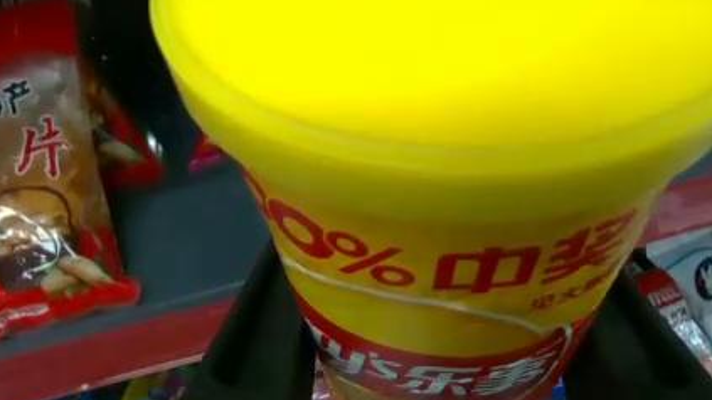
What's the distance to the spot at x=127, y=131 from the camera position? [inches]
20.7 in.
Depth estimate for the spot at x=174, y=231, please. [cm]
45.6 cm.
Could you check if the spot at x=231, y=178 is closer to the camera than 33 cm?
No.
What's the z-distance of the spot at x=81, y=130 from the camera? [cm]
46.2 cm.
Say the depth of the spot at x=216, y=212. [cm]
46.4 cm.
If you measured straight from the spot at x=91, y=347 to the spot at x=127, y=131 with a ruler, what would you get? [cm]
21.6 cm.
